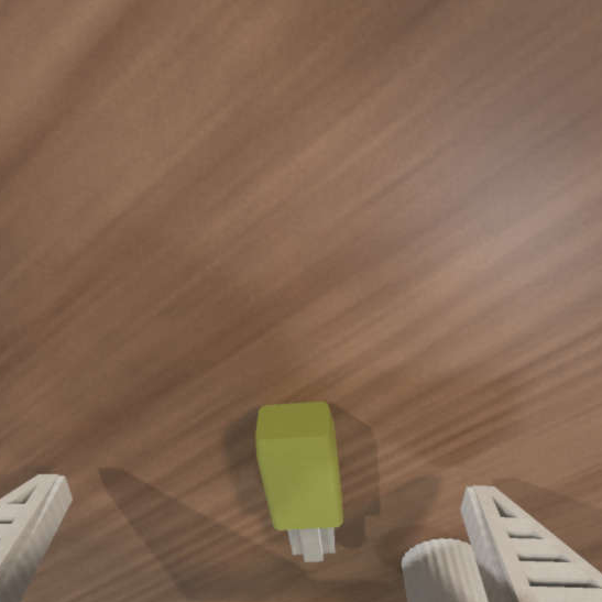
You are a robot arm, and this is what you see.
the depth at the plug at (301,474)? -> 0.111 meters.
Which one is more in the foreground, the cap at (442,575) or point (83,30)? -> Point (83,30).
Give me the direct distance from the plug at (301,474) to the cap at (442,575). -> 0.058 meters.
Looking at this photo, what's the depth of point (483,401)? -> 0.114 meters.
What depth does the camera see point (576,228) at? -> 0.091 meters.
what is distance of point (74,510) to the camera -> 0.140 meters.
